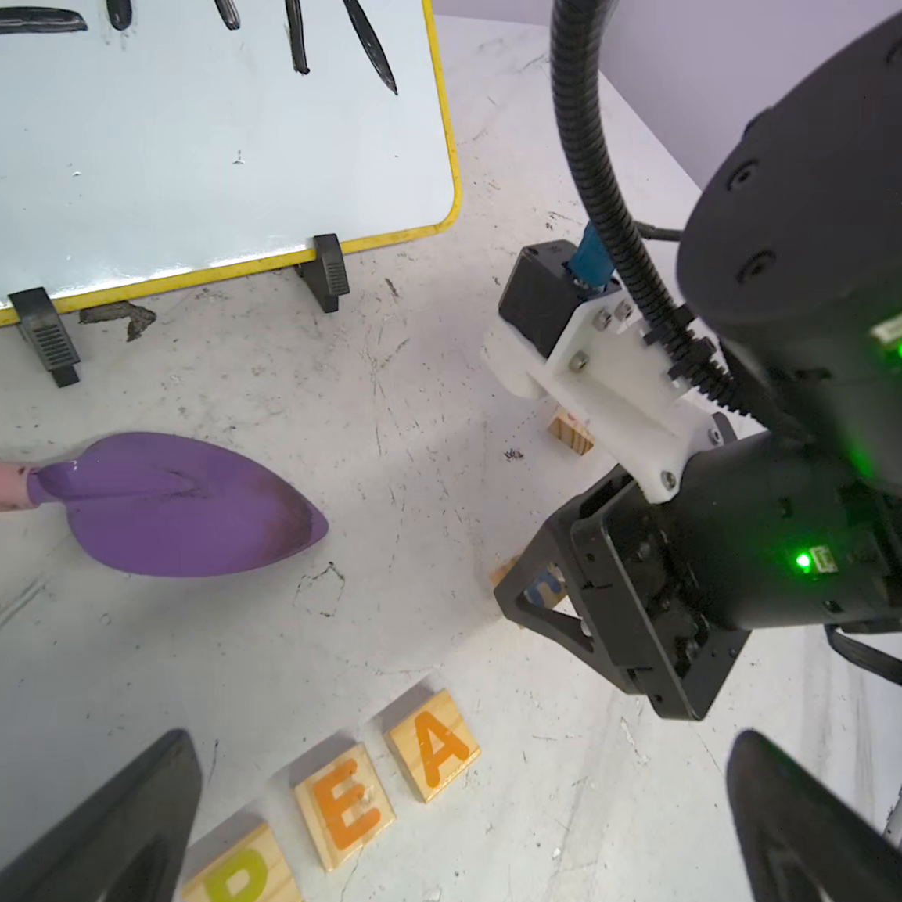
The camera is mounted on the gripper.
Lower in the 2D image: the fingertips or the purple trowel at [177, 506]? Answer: In the 2D image, the fingertips appear lower than the purple trowel at [177, 506].
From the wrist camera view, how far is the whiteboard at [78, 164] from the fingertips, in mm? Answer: Around 277 millimetres to the whiteboard at [78, 164].
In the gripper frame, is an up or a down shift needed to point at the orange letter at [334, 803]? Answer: Shift down.
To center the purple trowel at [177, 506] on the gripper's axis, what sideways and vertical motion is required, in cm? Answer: It's 11.8 centimetres left and 2.2 centimetres down.
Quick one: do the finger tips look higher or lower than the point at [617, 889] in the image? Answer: The finger tips are higher in the image.
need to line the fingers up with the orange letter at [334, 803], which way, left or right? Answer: Looks like left.
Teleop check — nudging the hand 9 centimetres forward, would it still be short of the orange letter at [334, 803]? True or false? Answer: false
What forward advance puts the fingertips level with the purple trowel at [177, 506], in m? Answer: About 0.120 metres along the axis.
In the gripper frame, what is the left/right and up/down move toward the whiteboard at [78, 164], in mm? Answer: Move 170 millimetres left and 94 millimetres up.
